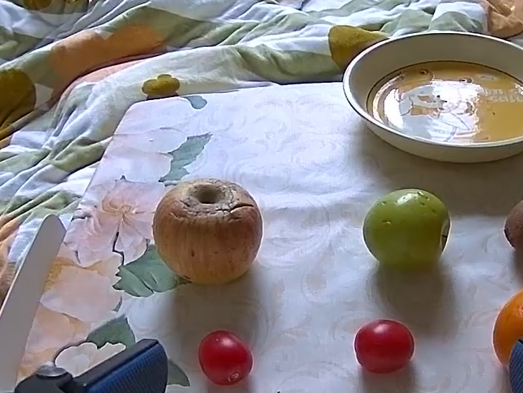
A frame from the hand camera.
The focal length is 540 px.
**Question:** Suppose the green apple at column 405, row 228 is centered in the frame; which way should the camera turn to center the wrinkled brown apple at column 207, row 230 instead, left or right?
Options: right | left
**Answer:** left

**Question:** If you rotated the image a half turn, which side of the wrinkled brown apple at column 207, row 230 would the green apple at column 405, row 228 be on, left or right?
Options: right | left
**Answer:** left

